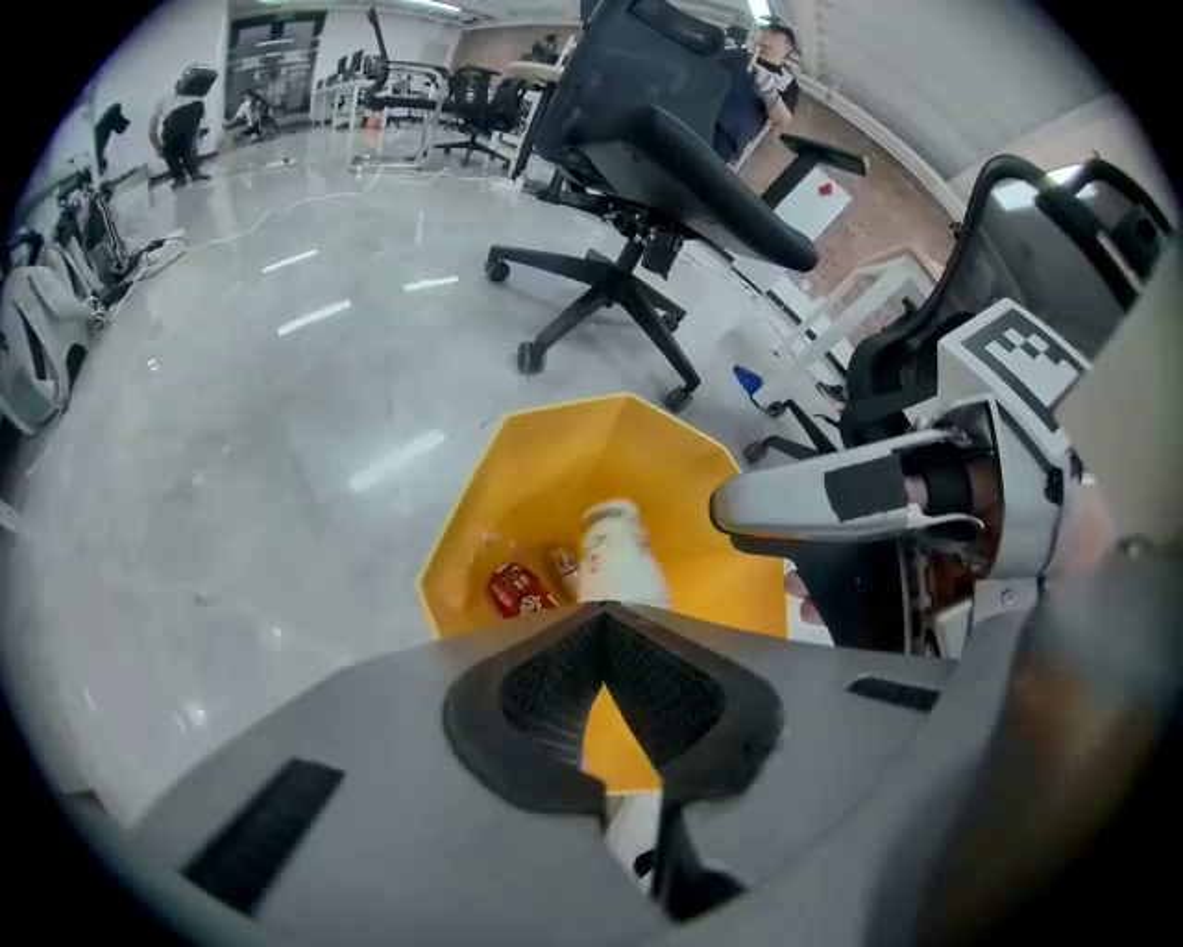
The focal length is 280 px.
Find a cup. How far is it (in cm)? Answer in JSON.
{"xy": [618, 552], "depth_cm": 20.3}
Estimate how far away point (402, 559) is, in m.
0.315
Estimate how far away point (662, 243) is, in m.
0.488
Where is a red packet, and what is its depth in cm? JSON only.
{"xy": [524, 589], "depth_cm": 34.0}
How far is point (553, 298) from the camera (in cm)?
73.1
